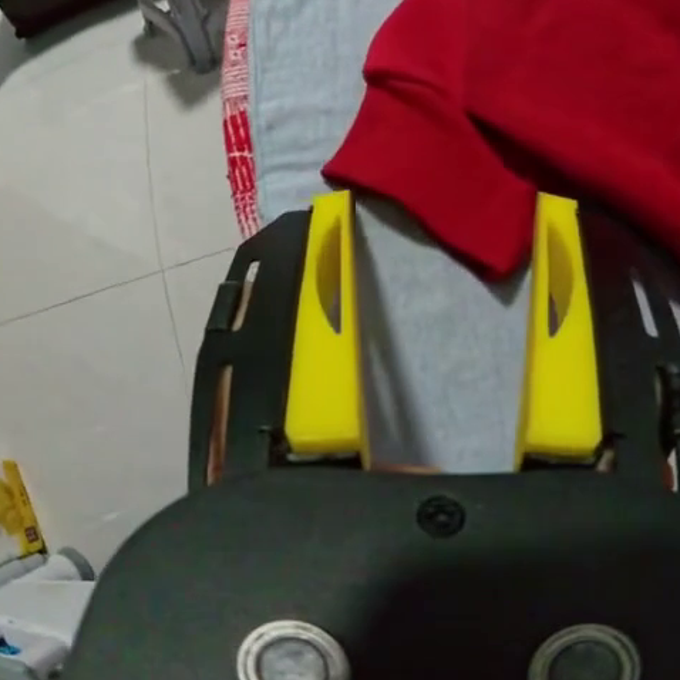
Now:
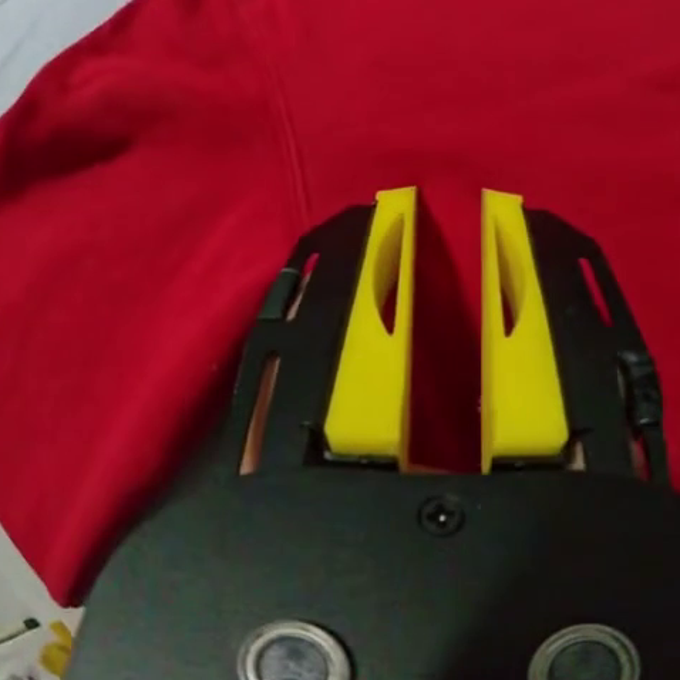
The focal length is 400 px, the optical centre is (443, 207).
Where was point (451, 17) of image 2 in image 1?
out of view
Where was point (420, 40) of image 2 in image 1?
out of view
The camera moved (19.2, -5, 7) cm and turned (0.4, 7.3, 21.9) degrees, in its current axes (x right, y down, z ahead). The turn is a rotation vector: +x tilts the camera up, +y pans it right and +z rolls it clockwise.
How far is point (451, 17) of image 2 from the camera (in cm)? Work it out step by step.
Match in image 1: out of view, so can't triangulate
Estimated depth ≈ 24.5 cm
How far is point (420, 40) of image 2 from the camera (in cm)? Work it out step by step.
Match in image 1: out of view, so can't triangulate
Estimated depth ≈ 23.4 cm
